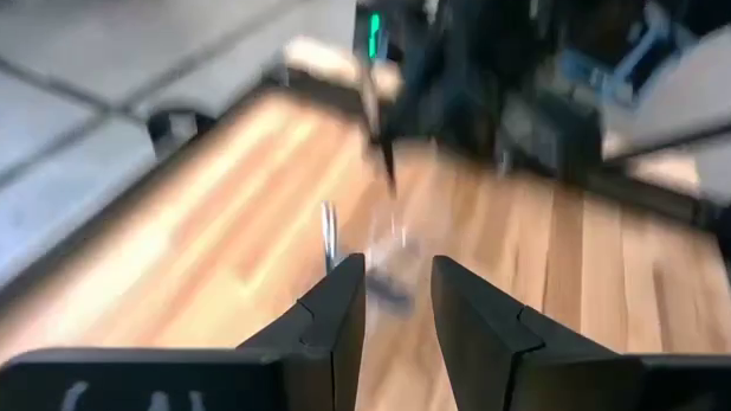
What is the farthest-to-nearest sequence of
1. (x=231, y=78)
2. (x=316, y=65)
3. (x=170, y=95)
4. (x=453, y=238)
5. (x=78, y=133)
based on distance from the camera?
(x=231, y=78), (x=170, y=95), (x=78, y=133), (x=316, y=65), (x=453, y=238)

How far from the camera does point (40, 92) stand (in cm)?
200.3

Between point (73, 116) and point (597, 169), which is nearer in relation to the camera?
point (597, 169)

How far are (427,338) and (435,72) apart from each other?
266 mm

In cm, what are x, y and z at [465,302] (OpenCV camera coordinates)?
(2.1, 2.0, 7.8)

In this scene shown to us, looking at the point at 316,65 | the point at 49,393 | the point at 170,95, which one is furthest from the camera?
the point at 170,95

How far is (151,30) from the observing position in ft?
8.37

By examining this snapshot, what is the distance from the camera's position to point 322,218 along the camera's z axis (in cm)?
48.9

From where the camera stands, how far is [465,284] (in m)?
0.09

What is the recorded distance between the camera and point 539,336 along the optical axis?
0.203 feet

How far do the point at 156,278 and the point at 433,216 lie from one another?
33.7 centimetres

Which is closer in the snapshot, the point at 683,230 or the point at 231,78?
the point at 683,230

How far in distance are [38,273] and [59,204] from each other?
146.1 cm

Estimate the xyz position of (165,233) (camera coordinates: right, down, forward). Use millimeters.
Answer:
(-236, 34, 451)

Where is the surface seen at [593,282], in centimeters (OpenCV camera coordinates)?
(27.9, 9.4, 46.1)

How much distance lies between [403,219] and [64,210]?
1623mm

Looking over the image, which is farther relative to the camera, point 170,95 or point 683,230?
point 170,95

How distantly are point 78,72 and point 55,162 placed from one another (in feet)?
2.50

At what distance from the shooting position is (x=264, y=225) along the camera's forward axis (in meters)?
0.47

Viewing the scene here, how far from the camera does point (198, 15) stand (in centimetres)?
276.7

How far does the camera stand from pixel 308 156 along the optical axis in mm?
566

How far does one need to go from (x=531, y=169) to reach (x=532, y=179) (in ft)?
0.05

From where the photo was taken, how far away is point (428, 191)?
54.2 centimetres
